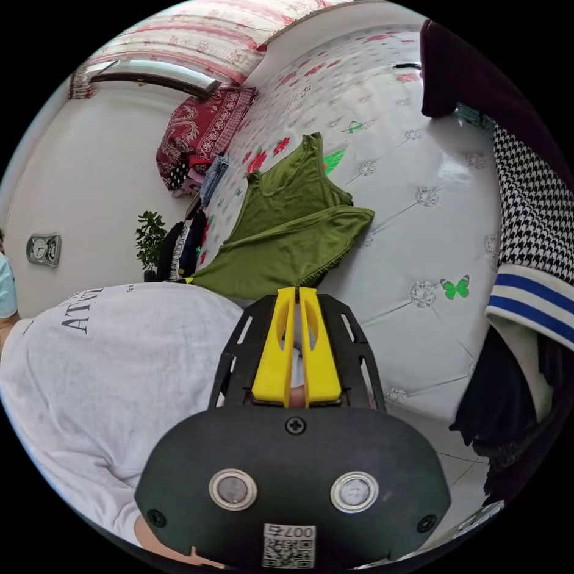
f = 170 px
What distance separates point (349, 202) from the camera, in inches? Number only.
13.5
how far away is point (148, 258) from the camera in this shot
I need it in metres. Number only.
1.320
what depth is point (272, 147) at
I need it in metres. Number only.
0.697
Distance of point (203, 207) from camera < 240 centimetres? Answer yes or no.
Yes
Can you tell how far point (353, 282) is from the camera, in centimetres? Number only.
32.6
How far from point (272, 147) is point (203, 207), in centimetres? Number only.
98.1
